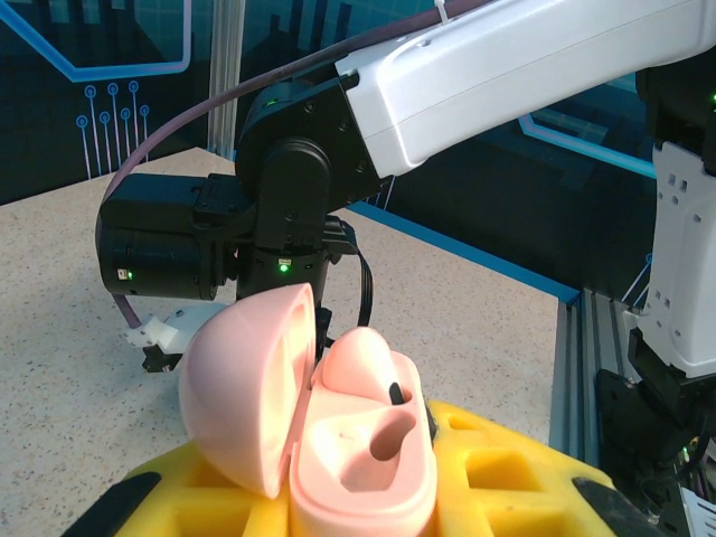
How far off is point [387, 194] from whoever took this picture (inches)? A rough figure will do.

Depth: 31in.

How far off is point [246, 196] from whoever took this picture (inches)? A rough figure will do.

Depth: 9in.

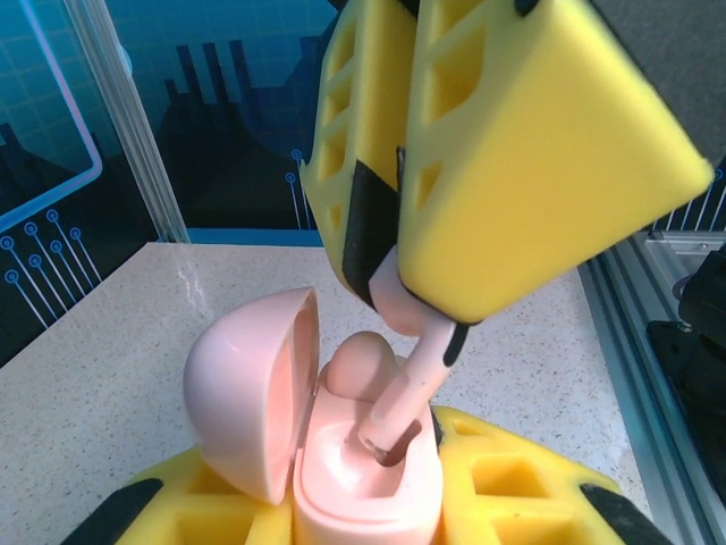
How far off is point [322, 399] from whoever took this picture (inches)? A rough figure will do.

Depth: 3in.

How far off is point [149, 327] from whoever took this picture (inches)? A rough figure will do.

Depth: 23in.

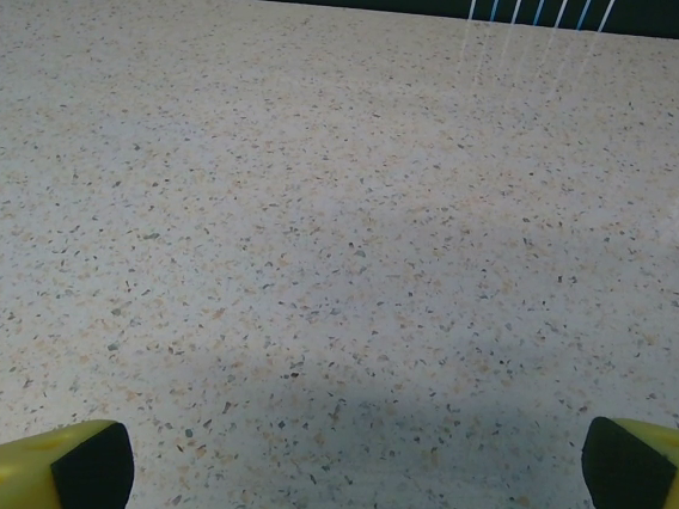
How far off is point [280, 141] from whoever took this picture (inches)? A rough figure will do.

Depth: 11in.

How far off is point [650, 85] from whoever took this picture (inches)? A rough figure will do.

Depth: 13in.

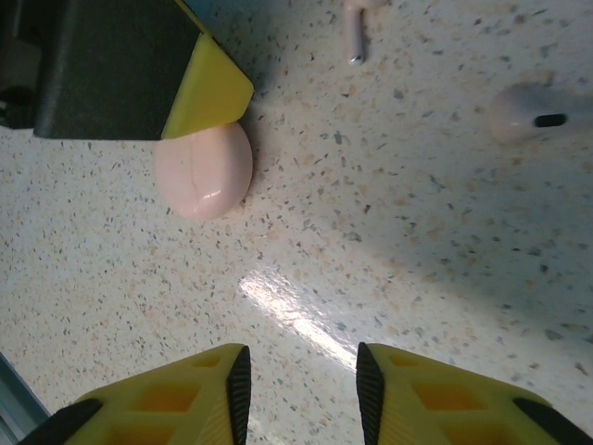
How far off is point [528, 264] from whoever took this picture (inches)? A rough figure will do.

Depth: 4in.

How far off is point [184, 235] from whoever took this picture (inches)? A rough figure will do.

Depth: 7in.

